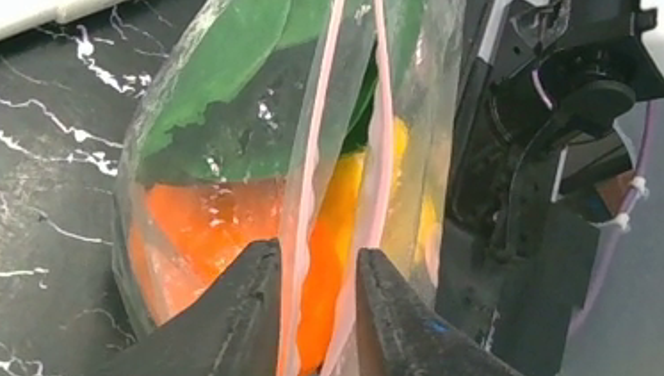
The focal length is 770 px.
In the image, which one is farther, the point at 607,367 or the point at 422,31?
the point at 607,367

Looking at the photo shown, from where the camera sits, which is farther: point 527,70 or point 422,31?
point 527,70

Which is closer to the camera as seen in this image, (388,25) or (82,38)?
(388,25)

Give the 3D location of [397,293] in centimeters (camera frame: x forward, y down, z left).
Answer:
(11.4, 1.5, -1.0)

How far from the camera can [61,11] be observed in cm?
43.7

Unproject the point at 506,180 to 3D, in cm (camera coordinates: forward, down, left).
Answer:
(52.2, -0.5, -11.8)

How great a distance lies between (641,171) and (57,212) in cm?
41.9

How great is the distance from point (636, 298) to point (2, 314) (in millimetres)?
414

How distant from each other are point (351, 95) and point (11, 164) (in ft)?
0.986

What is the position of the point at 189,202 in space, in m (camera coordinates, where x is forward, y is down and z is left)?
(0.225, 0.004, 0.041)

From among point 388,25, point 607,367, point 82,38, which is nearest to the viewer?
point 388,25

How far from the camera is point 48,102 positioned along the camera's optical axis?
43.7 centimetres

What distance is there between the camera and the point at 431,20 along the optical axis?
201 millimetres

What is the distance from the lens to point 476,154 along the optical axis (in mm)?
528

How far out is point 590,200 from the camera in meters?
0.560

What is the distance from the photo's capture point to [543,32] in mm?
462

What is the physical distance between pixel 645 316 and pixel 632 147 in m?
0.130

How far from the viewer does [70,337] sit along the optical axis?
0.400m

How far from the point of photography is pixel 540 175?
53.9 cm

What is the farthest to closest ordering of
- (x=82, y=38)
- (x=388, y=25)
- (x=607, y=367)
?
1. (x=607, y=367)
2. (x=82, y=38)
3. (x=388, y=25)

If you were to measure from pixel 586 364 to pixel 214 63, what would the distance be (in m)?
0.398

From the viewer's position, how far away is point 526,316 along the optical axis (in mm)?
507

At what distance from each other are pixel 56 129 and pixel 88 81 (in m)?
0.036
